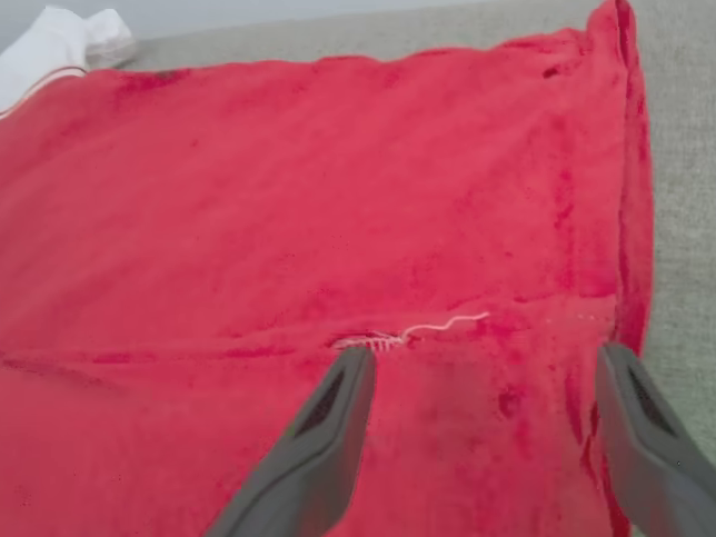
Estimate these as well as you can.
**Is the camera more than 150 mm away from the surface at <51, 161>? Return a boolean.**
True

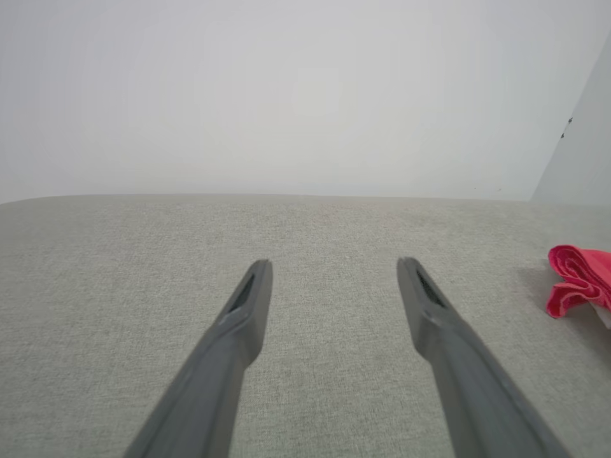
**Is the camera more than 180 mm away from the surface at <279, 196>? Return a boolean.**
True

